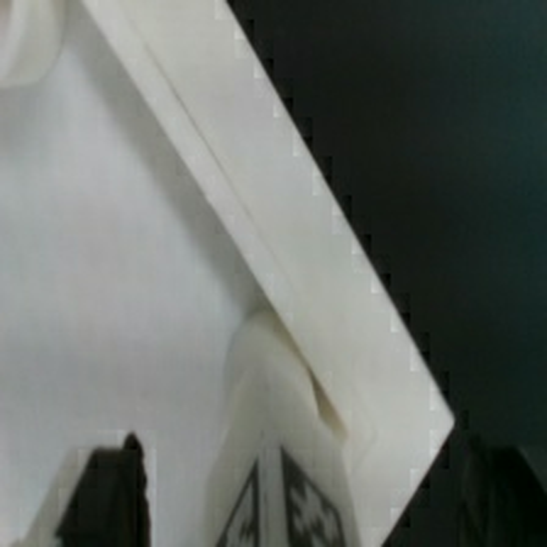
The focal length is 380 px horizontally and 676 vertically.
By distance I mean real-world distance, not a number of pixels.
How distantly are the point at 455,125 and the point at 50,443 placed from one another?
172 millimetres

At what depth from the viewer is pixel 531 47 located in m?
0.144

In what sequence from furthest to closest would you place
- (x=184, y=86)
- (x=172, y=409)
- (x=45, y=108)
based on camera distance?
(x=172, y=409) > (x=45, y=108) > (x=184, y=86)

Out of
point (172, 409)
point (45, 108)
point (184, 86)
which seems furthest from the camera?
point (172, 409)

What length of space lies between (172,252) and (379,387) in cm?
8.0

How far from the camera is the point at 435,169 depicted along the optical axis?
0.149 metres

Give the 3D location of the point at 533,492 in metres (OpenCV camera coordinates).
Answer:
(0.047, 0.023, 0.071)

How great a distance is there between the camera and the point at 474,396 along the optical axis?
0.166 metres

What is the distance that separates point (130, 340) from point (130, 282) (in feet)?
0.044

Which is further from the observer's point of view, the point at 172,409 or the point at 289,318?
the point at 172,409

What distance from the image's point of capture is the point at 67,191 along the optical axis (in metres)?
0.139

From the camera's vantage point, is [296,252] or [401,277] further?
[401,277]

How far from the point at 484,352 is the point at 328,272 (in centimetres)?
8.4

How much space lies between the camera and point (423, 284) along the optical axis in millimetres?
156

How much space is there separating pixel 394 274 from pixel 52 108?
13.0cm

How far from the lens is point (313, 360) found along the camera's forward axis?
12.6 centimetres

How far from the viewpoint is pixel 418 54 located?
0.142 metres

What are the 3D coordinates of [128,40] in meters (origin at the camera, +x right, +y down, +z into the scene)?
(-0.042, -0.036, 0.108)

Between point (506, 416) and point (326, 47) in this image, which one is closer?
point (326, 47)

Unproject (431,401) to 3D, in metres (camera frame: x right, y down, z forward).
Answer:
(0.052, 0.025, 0.132)

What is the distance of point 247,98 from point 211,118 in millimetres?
11

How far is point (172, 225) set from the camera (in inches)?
5.63

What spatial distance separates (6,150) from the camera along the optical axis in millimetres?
135
